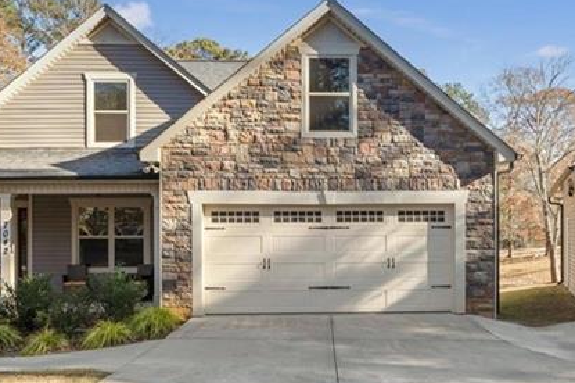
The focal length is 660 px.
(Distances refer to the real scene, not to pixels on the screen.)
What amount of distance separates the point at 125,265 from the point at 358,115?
20.8 feet

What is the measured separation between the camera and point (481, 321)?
11.9m

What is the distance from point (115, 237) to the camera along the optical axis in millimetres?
15371

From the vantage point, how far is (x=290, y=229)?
13060 millimetres

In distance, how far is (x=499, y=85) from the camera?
85.4 feet

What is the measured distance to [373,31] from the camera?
42.0ft

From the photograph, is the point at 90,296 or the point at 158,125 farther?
the point at 158,125

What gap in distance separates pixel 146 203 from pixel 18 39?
2208 cm

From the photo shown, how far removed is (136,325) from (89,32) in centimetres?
754

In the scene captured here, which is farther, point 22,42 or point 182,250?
point 22,42

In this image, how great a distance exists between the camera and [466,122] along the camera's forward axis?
12.8m

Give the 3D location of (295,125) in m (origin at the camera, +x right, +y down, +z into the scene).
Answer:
(0.20, -1.29, 13.09)

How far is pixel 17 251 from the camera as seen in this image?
15.1 meters

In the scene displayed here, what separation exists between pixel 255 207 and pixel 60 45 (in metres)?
6.27

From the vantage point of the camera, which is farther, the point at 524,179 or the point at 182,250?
the point at 524,179

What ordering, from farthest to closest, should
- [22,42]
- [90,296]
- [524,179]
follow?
[22,42] → [524,179] → [90,296]

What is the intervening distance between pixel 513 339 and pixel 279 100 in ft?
20.5

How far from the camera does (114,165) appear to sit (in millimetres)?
14217

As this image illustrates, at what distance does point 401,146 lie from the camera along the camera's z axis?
42.3 feet

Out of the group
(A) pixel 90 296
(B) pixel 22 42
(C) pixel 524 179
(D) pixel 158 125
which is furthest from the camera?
(B) pixel 22 42

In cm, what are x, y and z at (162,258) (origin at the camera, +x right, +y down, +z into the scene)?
(-236, 130, 1302)

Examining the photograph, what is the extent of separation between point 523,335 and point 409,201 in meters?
3.36

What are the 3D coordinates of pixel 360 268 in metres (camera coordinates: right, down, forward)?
(1.47, 1.51, 12.92)
